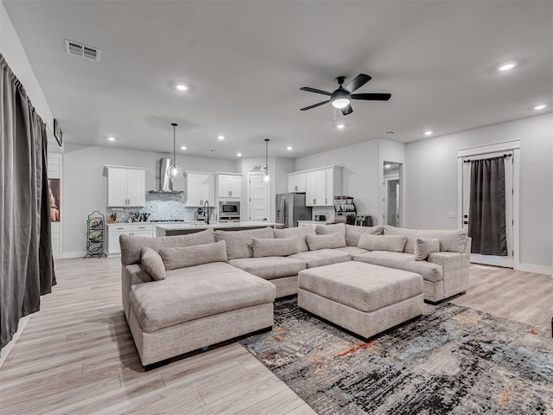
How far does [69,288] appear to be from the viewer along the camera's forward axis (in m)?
4.17

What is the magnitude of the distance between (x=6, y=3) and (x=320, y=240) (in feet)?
14.6

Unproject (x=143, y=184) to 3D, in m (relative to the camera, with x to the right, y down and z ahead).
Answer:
(-3.61, -0.62, 7.48)

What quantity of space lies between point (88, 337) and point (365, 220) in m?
5.62

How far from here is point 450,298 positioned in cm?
367

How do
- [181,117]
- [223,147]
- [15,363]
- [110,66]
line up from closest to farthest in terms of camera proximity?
[15,363]
[110,66]
[181,117]
[223,147]

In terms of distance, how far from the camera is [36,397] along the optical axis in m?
1.78

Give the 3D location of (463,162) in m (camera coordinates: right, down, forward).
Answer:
(4.01, -0.97, 5.89)

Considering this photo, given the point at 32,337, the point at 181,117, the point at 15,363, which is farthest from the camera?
the point at 181,117

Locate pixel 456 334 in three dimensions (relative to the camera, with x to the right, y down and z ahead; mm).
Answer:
(1723, 1210, 2629)

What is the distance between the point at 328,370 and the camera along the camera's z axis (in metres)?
2.05

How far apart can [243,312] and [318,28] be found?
105 inches

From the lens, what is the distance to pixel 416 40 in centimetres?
268

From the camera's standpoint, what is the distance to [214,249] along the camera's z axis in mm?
3471

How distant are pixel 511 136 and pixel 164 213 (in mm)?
8435

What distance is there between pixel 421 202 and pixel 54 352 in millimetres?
7037

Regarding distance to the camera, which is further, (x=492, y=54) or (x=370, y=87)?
(x=370, y=87)

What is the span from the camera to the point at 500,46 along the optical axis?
2.77m

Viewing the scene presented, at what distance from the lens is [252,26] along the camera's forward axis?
8.09 feet

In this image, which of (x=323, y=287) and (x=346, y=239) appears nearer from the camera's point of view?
(x=323, y=287)

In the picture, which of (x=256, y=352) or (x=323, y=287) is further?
(x=323, y=287)

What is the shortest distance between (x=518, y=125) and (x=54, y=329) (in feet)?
25.1

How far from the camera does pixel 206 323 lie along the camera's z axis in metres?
2.28
